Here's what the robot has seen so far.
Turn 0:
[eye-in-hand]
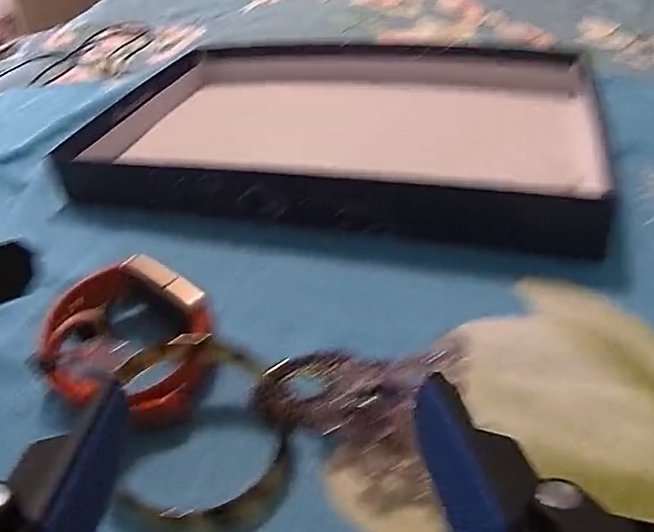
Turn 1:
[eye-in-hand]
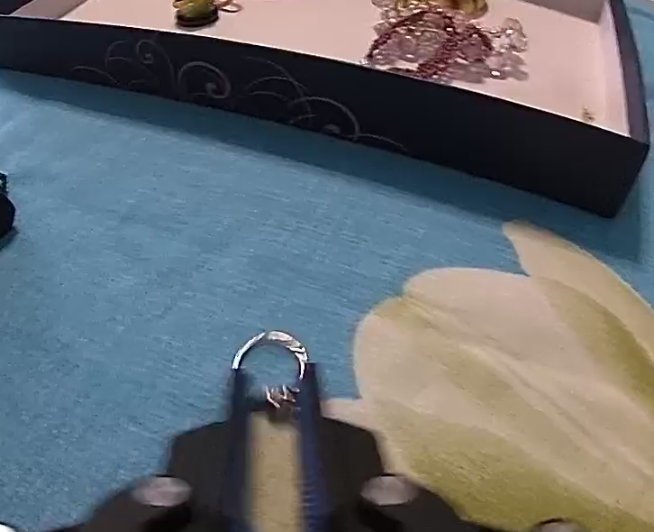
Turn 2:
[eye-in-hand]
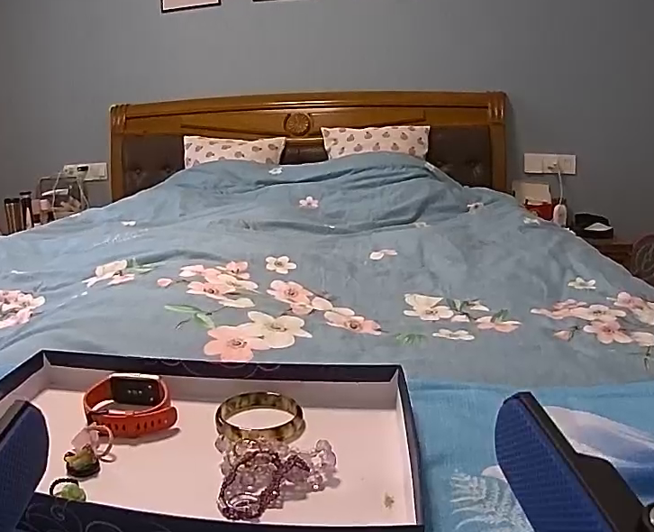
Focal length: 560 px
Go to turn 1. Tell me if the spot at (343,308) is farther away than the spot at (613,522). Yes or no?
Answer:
yes
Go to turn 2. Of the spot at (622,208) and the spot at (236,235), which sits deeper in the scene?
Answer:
spot at (622,208)
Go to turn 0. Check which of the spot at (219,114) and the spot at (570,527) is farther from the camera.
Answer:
spot at (219,114)
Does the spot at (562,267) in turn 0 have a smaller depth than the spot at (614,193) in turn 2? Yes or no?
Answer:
yes
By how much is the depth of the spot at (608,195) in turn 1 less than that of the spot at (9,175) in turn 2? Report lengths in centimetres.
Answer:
242.0
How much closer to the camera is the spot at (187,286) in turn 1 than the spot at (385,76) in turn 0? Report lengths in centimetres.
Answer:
22.6
